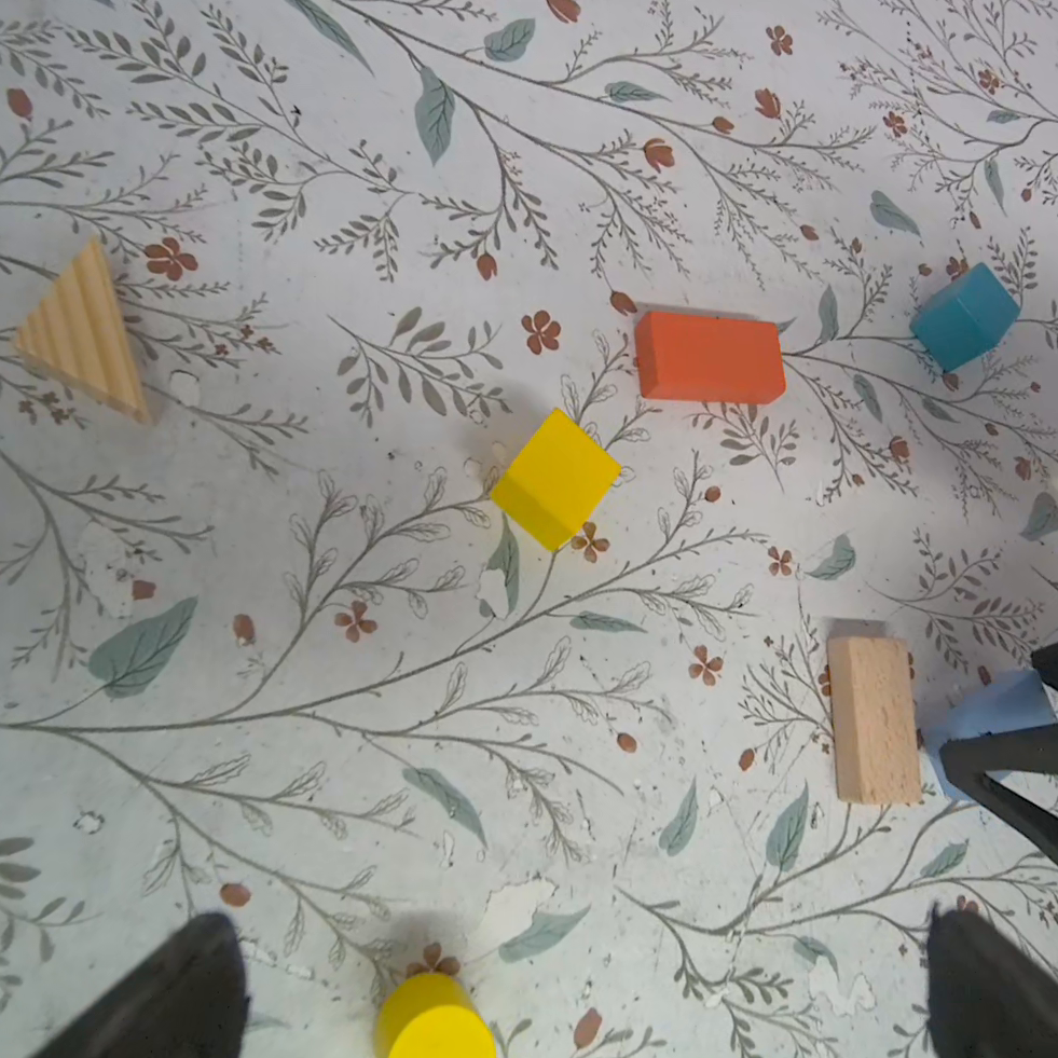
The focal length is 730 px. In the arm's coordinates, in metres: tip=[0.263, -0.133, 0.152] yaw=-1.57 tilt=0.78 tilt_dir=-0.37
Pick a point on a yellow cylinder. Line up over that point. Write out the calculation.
Yellow cylinder: at (434, 1046)
Spot straight below the gripper: (423, 829)
Error right in the image ≈ 0.001 m
Error up in the image ≈ -0.048 m
Image right, in the arm's axes = (cos(yaw), sin(yaw)) = (cos(-1.57), sin(-1.57)) = (0.001, -1.000)
Image up, in the arm's axes = (-sin(yaw), cos(yaw)) = (1.000, 0.001)
Move = error right × image right + error up × image up = 0.001 × (0.001, -1.000) + (-0.048) × (1.000, 0.001) = (-0.048, -0.001) m
Target = tip + move = (0.263, -0.133) + (-0.048, -0.001) = (0.215, -0.134) m
Length of the move = √((-0.048)² + (-0.001)²) = 0.048 m
Lined up before the move (within 0.02 m)? 0.048 ≥ 0.02, so no
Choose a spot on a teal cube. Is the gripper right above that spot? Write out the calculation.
Teal cube: at (966, 318)
Spot straight below the gripper: (423, 829)
Error right in the image ≈ 0.231 m
Error up in the image ≈ 0.200 m
Image right, in the arm's axes = (cos(yaw), sin(yaw)) = (cos(-1.57), sin(-1.57)) = (0.001, -1.000)
Image up, in the arm's axes = (-sin(yaw), cos(yaw)) = (1.000, 0.001)
Move = error right × image right + error up × image up = 0.231 × (0.001, -1.000) + 0.200 × (1.000, 0.001) = (0.200, -0.231) m
Target = tip + move = (0.263, -0.133) + (0.200, -0.231) = (0.463, -0.364) m
Length of the move = √(0.200² + (-0.231)²) = 0.306 m
Lined up (within 0.02 m)? 0.306 ≥ 0.02, so no
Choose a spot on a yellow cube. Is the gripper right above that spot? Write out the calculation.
Yellow cube: at (563, 471)
Spot straight below the gripper: (423, 829)
Error right in the image ≈ 0.035 m
Error up in the image ≈ 0.106 m
Image right, in the arm's axes = (cos(yaw), sin(yaw)) = (cos(-1.57), sin(-1.57)) = (0.001, -1.000)
Image up, in the arm's axes = (-sin(yaw), cos(yaw)) = (1.000, 0.001)
Move = error right × image right + error up × image up = 0.035 × (0.001, -1.000) + 0.106 × (1.000, 0.001) = (0.106, -0.035) m
Target = tip + move = (0.263, -0.133) + (0.106, -0.035) = (0.369, -0.168) m
Length of the move = √(0.106² + (-0.035)²) = 0.112 m
Lined up (within 0.02 m)? 0.112 ≥ 0.02, so no
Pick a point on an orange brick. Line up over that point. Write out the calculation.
Orange brick: at (706, 359)
Spot straight below the gripper: (423, 829)
Error right in the image ≈ 0.100 m
Error up in the image ≈ 0.163 m
Image right, in the arm's axes = (cos(yaw), sin(yaw)) = (cos(-1.57), sin(-1.57)) = (0.001, -1.000)
Image up, in the arm's axes = (-sin(yaw), cos(yaw)) = (1.000, 0.001)
Move = error right × image right + error up × image up = 0.100 × (0.001, -1.000) + 0.163 × (1.000, 0.001) = (0.163, -0.100) m
Target = tip + move = (0.263, -0.133) + (0.163, -0.100) = (0.426, -0.233) m
Length of the move = √(0.163² + (-0.100)²) = 0.191 m
Lined up before the move (within 0.02 m)? 0.191 ≥ 0.02, so no
